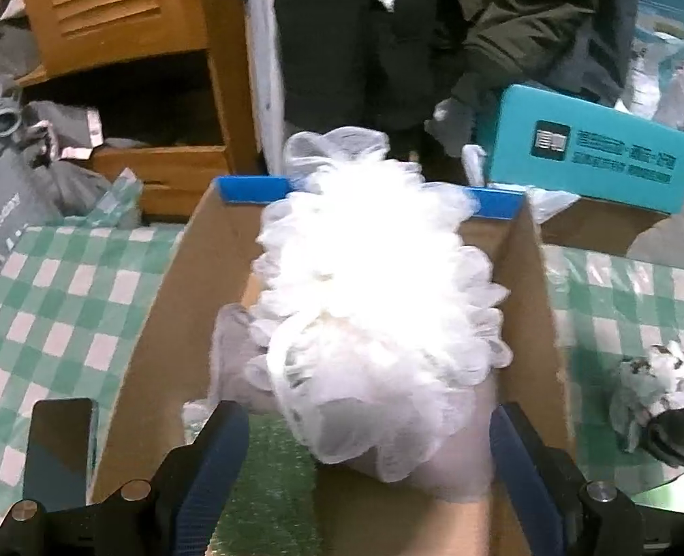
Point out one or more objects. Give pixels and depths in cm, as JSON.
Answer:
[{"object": "desk", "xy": [50, 314], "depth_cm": 35.7}, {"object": "box", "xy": [533, 314], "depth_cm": 22.6}]

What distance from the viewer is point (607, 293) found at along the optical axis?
13.40 inches

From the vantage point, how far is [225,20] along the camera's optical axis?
1.900 feet

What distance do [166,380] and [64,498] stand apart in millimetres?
163

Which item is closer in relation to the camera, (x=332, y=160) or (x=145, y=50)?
(x=332, y=160)

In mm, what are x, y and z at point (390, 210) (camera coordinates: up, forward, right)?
(34, 207, 24)

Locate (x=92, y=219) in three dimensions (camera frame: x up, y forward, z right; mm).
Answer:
(87, 522, -361)

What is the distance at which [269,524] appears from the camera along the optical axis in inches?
8.40

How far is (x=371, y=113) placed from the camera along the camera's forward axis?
22.11 inches

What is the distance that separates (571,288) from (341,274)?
25.3 centimetres

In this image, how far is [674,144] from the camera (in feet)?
1.451

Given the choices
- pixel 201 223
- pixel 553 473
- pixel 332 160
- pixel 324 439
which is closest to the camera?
pixel 553 473

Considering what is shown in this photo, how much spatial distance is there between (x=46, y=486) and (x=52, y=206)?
40.0cm

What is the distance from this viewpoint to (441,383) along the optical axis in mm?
196

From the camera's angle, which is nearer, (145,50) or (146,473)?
(146,473)

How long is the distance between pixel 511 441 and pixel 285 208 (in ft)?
0.531

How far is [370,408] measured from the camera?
0.193 metres

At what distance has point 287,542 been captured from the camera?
0.704 ft
